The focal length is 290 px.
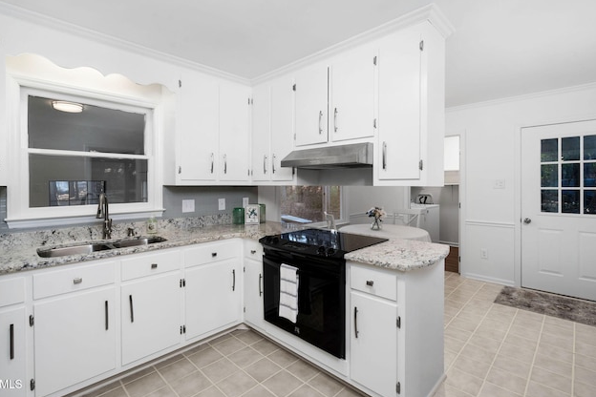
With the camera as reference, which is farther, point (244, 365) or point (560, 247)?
point (560, 247)

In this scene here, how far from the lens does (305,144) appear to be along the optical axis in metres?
2.65

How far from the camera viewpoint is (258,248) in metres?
2.55

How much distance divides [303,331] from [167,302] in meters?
1.04

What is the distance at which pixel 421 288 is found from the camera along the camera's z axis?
1.76 metres

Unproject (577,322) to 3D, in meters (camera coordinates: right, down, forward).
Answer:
(2.72, 1.21, 2.89)

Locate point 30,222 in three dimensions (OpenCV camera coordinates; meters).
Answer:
(-1.95, 0.18, 2.13)

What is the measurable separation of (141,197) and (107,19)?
1454 mm

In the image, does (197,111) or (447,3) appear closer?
(447,3)

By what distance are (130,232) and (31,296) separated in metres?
0.91

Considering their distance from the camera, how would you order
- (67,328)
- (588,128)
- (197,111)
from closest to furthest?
(67,328), (197,111), (588,128)

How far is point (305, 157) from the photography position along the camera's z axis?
8.23 feet

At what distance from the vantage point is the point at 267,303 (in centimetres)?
244

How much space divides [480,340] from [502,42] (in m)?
2.47

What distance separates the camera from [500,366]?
7.23 ft

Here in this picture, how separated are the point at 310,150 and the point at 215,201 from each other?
1.32 metres

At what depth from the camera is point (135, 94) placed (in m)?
2.69

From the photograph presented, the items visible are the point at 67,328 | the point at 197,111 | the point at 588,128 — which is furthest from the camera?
the point at 588,128

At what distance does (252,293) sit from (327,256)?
102cm

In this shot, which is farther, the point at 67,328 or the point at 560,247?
the point at 560,247

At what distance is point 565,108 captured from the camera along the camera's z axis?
3.47 m

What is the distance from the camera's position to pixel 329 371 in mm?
2027

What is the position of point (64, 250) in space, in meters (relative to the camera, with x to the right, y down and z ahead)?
(-1.72, 0.38, 2.16)
